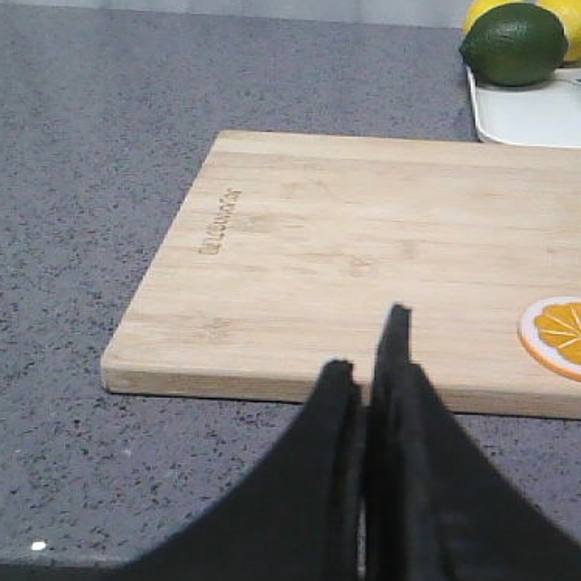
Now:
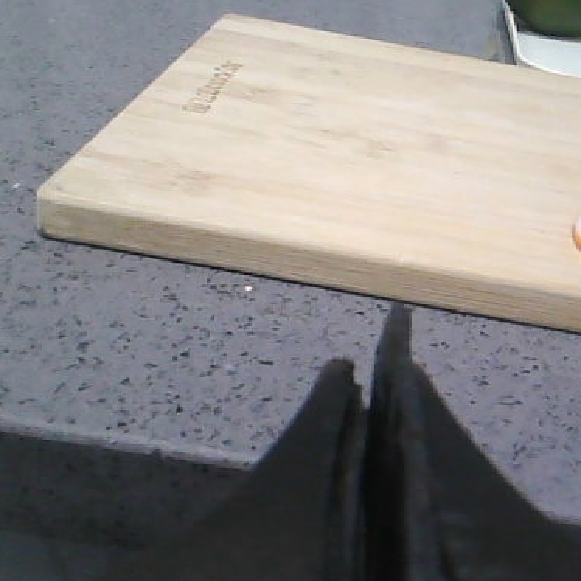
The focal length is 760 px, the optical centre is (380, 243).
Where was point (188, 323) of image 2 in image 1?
[227, 456]
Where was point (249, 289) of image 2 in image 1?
[269, 416]
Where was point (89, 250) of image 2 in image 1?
[144, 400]
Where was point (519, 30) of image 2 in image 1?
[480, 88]
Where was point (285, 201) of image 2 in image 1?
[288, 336]
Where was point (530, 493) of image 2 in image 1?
hidden
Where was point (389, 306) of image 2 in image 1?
hidden
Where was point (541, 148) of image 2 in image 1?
[495, 238]
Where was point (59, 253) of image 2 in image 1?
[123, 406]
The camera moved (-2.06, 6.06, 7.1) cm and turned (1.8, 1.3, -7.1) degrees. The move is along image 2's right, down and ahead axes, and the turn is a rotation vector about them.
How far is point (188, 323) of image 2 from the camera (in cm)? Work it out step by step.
In image 1: (227, 456)
Lens distortion: small
Corrected for the turn = (227, 456) rotated by (-1.8, -1.3, 7.1) degrees = (180, 461)
Shift in y = 461 - 323 = 138 px
Pixels from centre = 461 - 243 = 218 px
Depth = (focal length · move down - pixels from centre · move ahead) / shift = (760 · 6.06 - 218 · 7.1) / 138 = (4605.6 - 1547.8) / 138 = 3057.8 / 138 = 22.2 cm
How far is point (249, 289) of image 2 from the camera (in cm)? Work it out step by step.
In image 1: (269, 416)
Lens distortion: small
Corrected for the turn = (269, 416) rotated by (-1.8, -1.3, 7.1) degrees = (228, 426)
Shift in y = 426 - 289 = 137 px
Pixels from centre = 426 - 243 = 183 px
Depth = (focal length · move down - pixels from centre · move ahead) / shift = (760 · 6.06 - 183 · 7.1) / 137 = (4605.6 - 1299.3) / 137 = 3306.3 / 137 = 24.1 cm
